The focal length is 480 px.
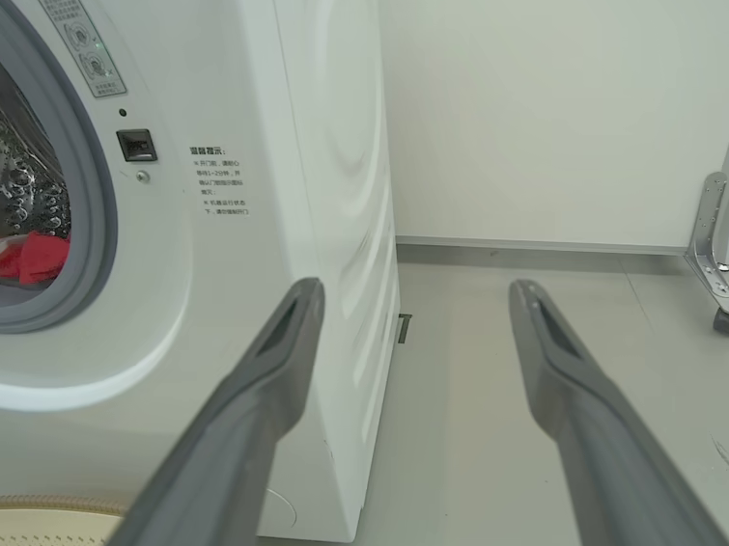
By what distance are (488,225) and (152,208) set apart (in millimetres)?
691

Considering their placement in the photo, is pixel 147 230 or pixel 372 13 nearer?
pixel 147 230

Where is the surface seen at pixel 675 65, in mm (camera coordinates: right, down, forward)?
(478, -320, 678)

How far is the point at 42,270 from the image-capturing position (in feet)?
1.47

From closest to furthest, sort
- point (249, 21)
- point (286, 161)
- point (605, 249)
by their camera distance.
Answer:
point (249, 21) → point (286, 161) → point (605, 249)

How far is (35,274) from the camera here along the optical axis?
44.9 centimetres

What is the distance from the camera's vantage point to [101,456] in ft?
1.55

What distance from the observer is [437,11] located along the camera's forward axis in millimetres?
707

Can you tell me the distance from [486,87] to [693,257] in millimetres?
498

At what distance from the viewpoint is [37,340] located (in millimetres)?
425

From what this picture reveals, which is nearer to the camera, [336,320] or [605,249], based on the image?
[336,320]

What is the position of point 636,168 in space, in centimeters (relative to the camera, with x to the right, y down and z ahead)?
(47.0, -18.1, 78.2)

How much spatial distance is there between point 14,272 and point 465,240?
713 millimetres

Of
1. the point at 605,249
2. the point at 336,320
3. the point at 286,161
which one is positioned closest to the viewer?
the point at 286,161

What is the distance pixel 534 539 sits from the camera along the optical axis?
1.693ft

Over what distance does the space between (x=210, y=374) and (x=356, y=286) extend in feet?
0.57

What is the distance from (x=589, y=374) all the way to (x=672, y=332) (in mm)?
840

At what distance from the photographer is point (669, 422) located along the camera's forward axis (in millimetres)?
622

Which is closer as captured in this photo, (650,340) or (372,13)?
(372,13)

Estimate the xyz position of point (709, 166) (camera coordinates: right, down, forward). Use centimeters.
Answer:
(58.4, -18.0, 75.4)

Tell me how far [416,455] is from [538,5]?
0.67m

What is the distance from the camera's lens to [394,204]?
0.91 meters

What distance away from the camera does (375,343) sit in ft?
2.00
